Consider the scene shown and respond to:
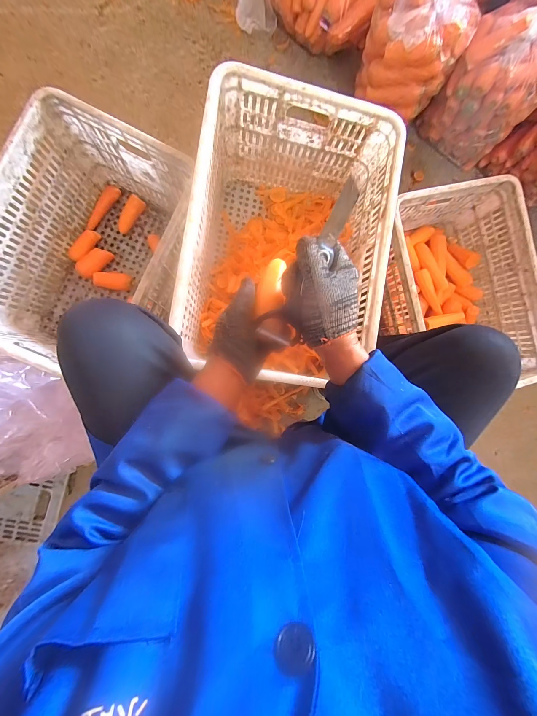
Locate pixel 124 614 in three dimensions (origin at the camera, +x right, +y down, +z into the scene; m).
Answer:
(-0.089, 0.158, 0.163)

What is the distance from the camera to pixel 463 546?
164 millimetres

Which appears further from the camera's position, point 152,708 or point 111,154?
point 111,154

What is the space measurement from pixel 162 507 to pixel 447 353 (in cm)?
42.7

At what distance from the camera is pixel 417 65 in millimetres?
685

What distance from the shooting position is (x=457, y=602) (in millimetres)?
144

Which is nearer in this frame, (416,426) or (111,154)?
(416,426)

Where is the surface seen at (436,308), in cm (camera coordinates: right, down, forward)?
(50.4, -14.9, 79.4)

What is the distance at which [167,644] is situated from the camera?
153 mm

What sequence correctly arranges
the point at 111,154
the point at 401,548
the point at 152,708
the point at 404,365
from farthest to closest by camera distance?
the point at 111,154
the point at 404,365
the point at 401,548
the point at 152,708

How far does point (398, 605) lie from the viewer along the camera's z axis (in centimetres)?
15.3

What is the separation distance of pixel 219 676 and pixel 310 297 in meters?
0.28

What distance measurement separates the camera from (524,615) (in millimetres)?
132

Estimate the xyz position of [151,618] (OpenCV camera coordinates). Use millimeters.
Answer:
(-71, 160, 162)

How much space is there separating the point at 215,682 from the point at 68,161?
0.94m

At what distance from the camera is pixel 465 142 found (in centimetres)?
84.1

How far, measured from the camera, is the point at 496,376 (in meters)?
0.38

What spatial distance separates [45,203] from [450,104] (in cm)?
114.0

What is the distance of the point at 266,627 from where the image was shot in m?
0.15

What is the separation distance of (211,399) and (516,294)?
879mm

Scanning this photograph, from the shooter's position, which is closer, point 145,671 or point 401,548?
point 145,671

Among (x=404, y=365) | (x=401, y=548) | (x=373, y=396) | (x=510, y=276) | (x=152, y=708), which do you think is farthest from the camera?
(x=510, y=276)

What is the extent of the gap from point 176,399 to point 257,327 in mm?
133
